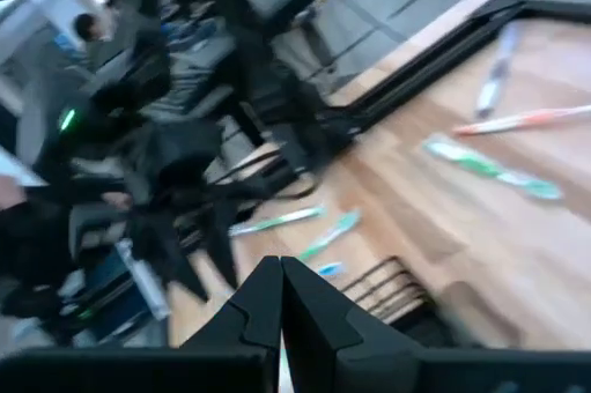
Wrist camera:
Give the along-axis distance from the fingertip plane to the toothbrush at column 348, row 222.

0.376 m.

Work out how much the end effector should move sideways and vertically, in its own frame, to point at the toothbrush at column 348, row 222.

Right by 0.130 m and down by 0.143 m.

